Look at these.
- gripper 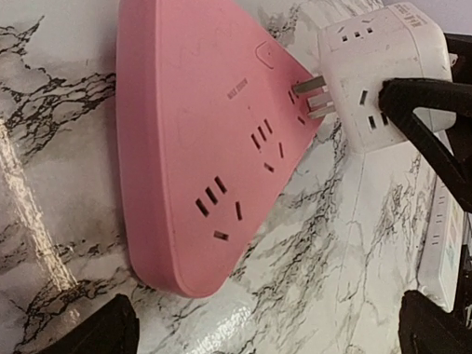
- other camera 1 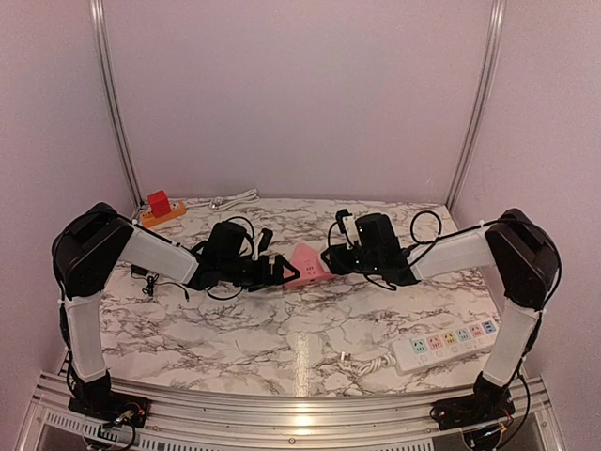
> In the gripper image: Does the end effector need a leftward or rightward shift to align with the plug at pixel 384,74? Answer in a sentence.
It's right for the plug at pixel 384,74.
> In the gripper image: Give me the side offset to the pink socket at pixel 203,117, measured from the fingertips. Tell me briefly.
For the pink socket at pixel 203,117: 0.024 m left.
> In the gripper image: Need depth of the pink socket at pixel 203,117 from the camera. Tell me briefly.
Looks like 0.115 m.
